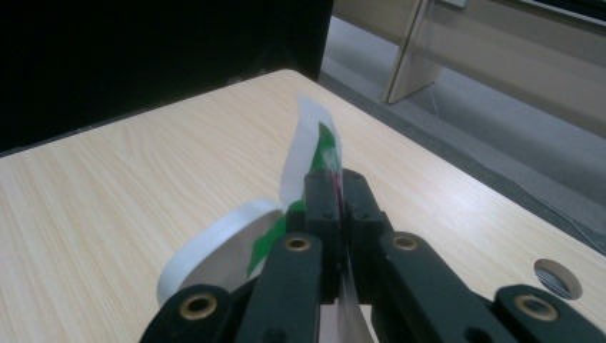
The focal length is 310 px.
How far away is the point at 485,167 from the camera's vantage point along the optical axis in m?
1.56

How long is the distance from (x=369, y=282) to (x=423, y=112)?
1954 mm

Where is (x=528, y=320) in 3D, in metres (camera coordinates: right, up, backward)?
(0.038, -0.025, -0.051)

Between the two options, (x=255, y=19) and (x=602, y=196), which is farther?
(x=602, y=196)

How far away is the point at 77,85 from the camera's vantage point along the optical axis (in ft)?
2.62

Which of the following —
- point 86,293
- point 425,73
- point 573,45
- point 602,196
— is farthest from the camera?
point 425,73

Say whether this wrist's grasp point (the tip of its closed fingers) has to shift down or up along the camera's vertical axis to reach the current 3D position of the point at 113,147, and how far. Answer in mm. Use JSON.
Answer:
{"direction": "up", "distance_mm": 38}

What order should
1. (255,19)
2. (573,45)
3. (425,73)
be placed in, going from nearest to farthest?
(255,19) → (573,45) → (425,73)

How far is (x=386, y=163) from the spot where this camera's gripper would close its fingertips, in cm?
36.4

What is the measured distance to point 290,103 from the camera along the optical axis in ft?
1.77

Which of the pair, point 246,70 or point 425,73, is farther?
point 425,73

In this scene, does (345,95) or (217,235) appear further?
(345,95)

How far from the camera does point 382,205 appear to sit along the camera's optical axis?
39.8cm

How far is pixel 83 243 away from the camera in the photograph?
1.019ft

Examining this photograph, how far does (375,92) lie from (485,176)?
0.81m

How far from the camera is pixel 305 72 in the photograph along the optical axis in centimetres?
145.5

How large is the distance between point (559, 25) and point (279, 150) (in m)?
1.37

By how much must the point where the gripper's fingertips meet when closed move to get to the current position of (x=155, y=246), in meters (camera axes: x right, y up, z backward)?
(-0.160, -0.070, -0.205)

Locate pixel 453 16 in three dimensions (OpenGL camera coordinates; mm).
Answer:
(694, 711, -1414)

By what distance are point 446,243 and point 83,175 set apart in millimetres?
441

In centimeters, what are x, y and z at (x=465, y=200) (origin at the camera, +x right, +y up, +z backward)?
(22.2, -4.0, -42.1)

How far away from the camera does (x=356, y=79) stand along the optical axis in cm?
204.1

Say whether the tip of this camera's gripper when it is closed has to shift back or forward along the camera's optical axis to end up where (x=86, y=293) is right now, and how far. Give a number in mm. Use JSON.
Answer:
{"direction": "forward", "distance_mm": 165}

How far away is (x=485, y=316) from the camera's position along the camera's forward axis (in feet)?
0.16

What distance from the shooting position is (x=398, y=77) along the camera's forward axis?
169.5 cm

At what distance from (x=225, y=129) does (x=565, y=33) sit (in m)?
1.42

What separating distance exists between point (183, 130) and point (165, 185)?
0.11 meters
